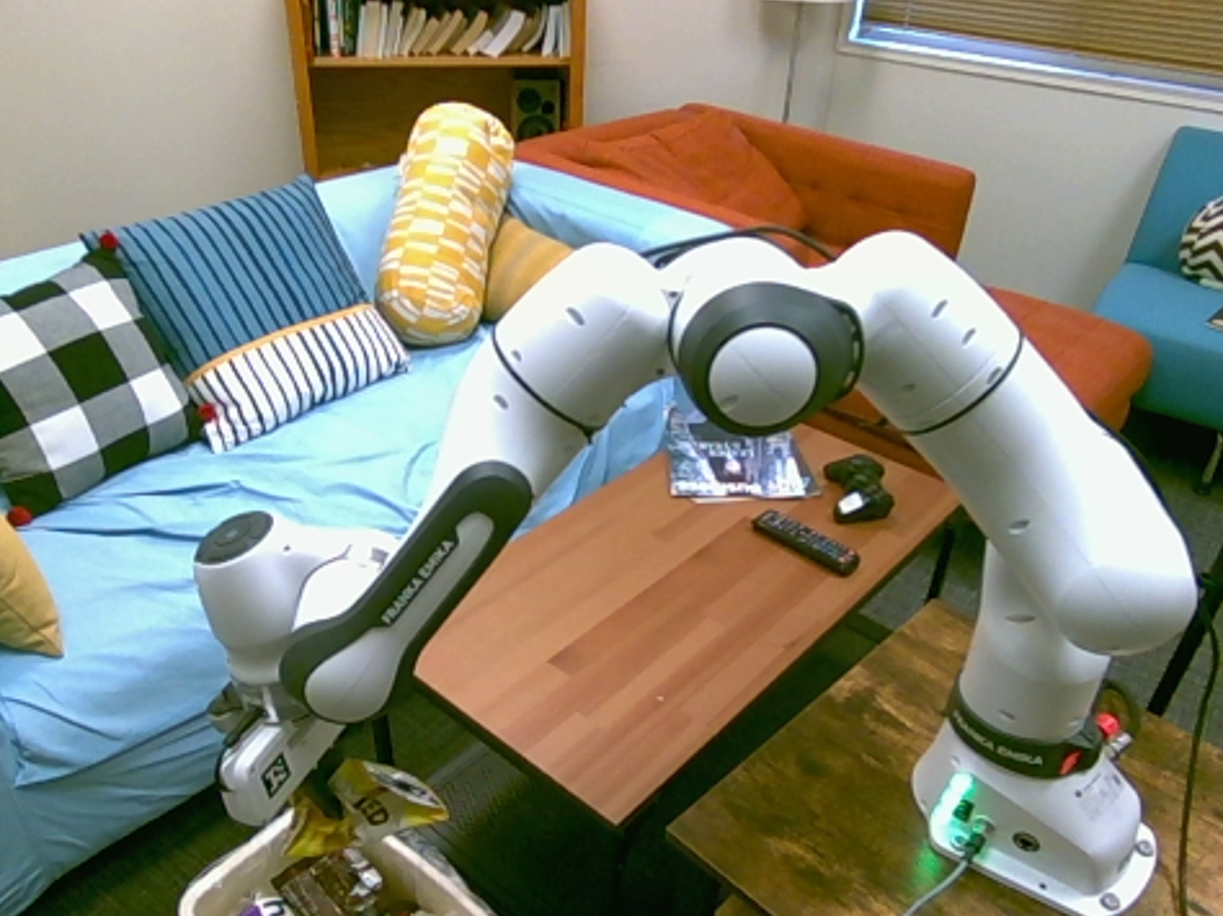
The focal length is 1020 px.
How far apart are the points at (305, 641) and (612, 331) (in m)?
0.325
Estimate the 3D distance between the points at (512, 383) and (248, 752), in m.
0.403
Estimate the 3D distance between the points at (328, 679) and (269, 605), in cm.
10.5
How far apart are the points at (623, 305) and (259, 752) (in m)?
0.493
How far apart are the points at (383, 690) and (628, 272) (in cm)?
36.1
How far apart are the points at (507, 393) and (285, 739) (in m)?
0.392
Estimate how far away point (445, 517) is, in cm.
73.7
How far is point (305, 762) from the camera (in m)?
0.942
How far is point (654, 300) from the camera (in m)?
0.720
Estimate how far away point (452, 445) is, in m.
0.754
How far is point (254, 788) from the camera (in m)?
0.879
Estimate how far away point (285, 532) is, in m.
0.838
